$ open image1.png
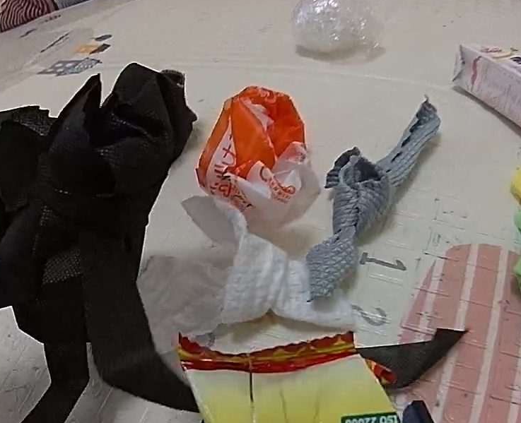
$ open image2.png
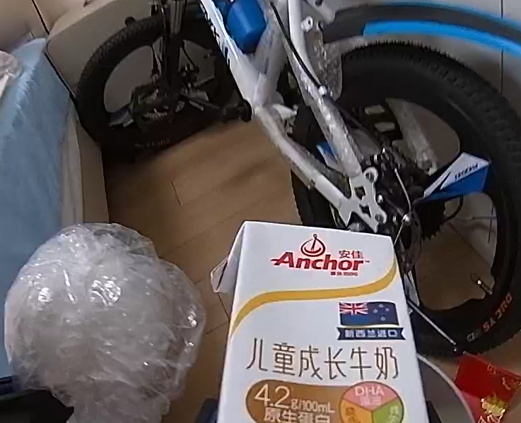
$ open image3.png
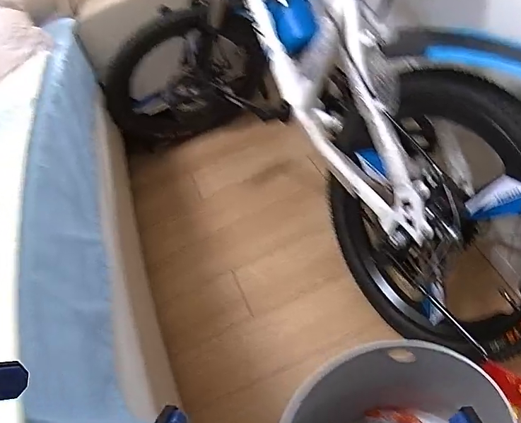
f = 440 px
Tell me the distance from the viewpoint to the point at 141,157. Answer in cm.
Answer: Looks like 127.9 cm.
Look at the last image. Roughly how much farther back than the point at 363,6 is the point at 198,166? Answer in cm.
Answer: Depth difference is 59.3 cm.
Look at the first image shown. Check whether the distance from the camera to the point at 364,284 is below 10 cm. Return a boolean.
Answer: false
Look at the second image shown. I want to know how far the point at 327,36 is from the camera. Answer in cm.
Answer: About 49.0 cm from the camera.
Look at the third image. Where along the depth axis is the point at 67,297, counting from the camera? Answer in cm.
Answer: Roughly 37.4 cm.
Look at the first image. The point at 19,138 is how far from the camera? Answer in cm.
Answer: Close to 16.0 cm.
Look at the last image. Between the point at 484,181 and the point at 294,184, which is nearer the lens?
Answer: That's the point at 484,181.
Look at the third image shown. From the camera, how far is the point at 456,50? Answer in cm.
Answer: Estimated at 42.5 cm.
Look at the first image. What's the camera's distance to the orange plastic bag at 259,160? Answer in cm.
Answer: Its depth is about 23.6 cm.
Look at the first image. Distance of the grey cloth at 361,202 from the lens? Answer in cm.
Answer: 22.9 cm, roughly.
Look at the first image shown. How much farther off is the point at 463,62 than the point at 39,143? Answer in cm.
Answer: Estimated 14.9 cm.
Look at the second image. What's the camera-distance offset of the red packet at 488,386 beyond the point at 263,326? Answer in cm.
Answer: 37.4 cm more distance.
